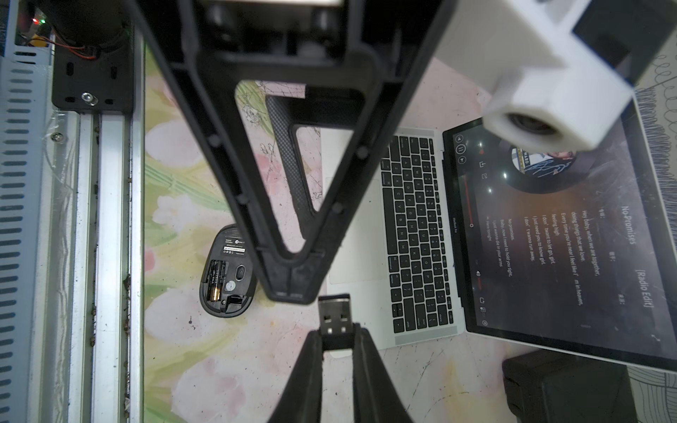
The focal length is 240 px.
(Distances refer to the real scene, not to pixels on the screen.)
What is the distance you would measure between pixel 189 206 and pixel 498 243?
0.417m

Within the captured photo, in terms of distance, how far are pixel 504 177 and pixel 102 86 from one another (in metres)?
0.525

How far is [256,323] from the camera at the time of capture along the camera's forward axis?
29.1cm

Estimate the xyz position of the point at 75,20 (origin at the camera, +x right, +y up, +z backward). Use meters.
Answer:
(-0.271, 0.181, -0.246)

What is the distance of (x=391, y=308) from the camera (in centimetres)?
33.3

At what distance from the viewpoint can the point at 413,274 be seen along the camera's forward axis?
1.152ft

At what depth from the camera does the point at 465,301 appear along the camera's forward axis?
36.2 centimetres

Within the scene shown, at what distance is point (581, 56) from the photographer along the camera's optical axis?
0.064 m

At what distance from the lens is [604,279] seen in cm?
26.3

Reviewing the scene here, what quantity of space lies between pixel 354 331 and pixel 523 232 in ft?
1.098

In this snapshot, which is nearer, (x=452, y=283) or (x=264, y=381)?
(x=264, y=381)

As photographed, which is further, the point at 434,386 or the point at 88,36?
the point at 434,386

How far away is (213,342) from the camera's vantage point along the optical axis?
0.903 ft

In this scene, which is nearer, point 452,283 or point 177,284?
point 177,284

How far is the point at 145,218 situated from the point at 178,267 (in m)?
0.065

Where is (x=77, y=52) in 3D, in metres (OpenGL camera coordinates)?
(-0.295, 0.164, -0.270)

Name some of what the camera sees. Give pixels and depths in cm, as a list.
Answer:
- wireless mouse receiver [333, 311]: 8.9 cm
- floral mat [227, 366]: 27.5 cm
- laptop [414, 227]: 36.3 cm

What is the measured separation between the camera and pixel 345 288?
0.318 m
